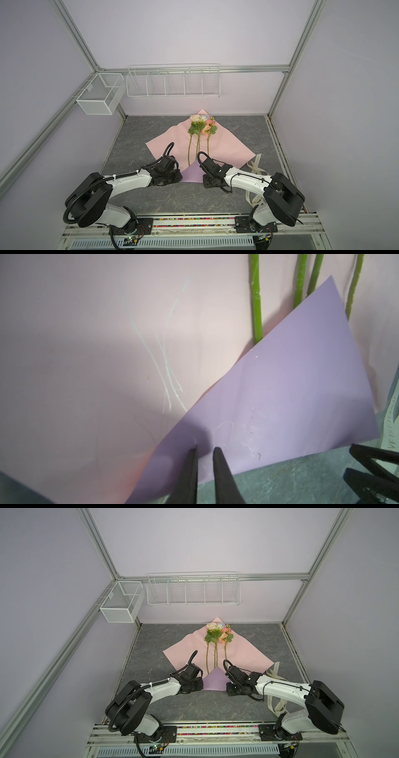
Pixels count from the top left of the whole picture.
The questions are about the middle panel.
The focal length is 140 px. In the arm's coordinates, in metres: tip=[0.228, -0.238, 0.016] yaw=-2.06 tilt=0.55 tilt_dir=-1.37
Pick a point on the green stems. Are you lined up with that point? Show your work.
Green stems: at (256, 308)
Where the gripper would land: (197, 453)
Error right in the picture ≈ 0.042 m
Error up in the picture ≈ 0.094 m
Picture right, in the arm's axes = (cos(yaw), sin(yaw)) = (cos(-2.06), sin(-2.06)) = (-0.470, -0.883)
Picture up, in the arm's axes = (-sin(yaw), cos(yaw)) = (0.883, -0.470)
Move = error right × picture right + error up × picture up = 0.042 × (-0.470, -0.883) + 0.094 × (0.883, -0.470) = (0.063, -0.081) m
Target = tip + move = (0.228, -0.238) + (0.063, -0.081) = (0.291, -0.319) m
Length of the move = √(0.063² + (-0.081)²) = 0.103 m
Lined up (within 0.02 m)? 0.103 ≥ 0.02, so no
